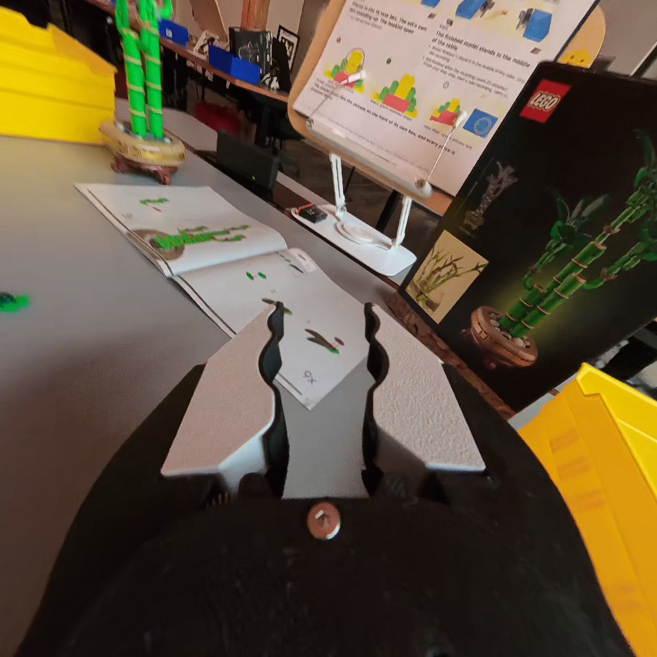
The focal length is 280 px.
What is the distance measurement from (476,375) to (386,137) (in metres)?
0.324

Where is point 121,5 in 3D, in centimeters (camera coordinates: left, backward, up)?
(24.2, -32.2, 37.7)

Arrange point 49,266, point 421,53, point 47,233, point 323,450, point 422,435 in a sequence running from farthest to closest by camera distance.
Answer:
point 421,53, point 47,233, point 49,266, point 323,450, point 422,435

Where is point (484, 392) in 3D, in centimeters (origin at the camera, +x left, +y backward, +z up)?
(-16.2, -28.7, -6.7)

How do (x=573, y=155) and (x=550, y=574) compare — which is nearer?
(x=550, y=574)

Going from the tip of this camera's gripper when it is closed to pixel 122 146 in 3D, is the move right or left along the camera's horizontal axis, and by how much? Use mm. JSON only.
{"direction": "left", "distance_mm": 265}

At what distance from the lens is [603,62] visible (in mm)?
2670

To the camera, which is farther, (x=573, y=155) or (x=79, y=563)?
(x=573, y=155)

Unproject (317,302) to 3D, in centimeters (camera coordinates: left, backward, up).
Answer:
(1.3, -33.1, 3.1)

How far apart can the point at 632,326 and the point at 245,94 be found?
2.591 m

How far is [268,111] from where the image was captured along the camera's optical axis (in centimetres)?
216.7

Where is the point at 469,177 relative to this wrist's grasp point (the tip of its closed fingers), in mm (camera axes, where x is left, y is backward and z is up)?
(-144, -125, 139)

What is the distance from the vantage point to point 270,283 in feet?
1.050

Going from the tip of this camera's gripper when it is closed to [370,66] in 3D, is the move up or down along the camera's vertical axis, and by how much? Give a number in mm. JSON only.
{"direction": "up", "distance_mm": 340}

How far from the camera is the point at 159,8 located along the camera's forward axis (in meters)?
0.316

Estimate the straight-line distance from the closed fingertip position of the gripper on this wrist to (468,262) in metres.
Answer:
0.205

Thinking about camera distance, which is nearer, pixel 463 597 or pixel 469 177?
pixel 463 597

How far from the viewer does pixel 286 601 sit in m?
0.041

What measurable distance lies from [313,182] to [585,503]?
3675mm

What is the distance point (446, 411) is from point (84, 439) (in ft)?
0.639

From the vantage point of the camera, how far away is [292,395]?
22.6cm

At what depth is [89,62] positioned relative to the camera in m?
0.419

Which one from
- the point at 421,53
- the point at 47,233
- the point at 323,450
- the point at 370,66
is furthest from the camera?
the point at 370,66

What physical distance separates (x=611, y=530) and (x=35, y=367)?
34.6cm

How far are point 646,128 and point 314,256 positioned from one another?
32.8 centimetres

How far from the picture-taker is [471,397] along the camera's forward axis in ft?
0.264

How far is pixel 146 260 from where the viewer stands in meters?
0.282
